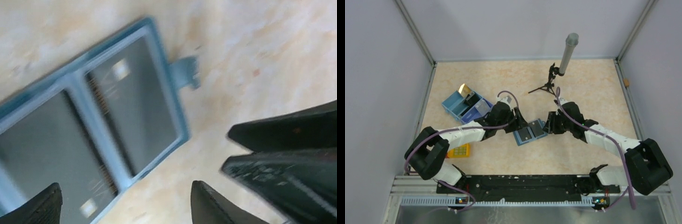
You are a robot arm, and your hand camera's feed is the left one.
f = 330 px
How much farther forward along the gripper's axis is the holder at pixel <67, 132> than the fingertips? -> roughly 4.2 centimeters
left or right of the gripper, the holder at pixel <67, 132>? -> left
